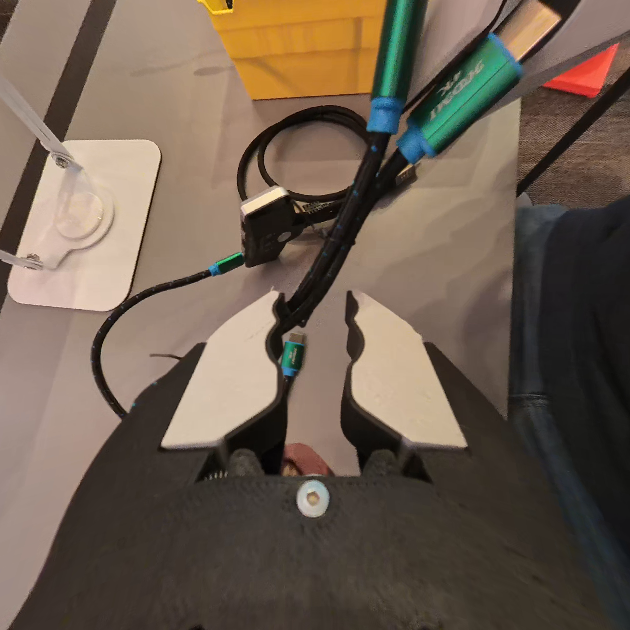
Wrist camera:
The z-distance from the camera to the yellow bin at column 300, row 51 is 27.2cm.
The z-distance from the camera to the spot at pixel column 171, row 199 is 32.5cm.
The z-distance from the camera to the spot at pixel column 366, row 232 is 28.4cm.
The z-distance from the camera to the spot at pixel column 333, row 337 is 26.8cm.
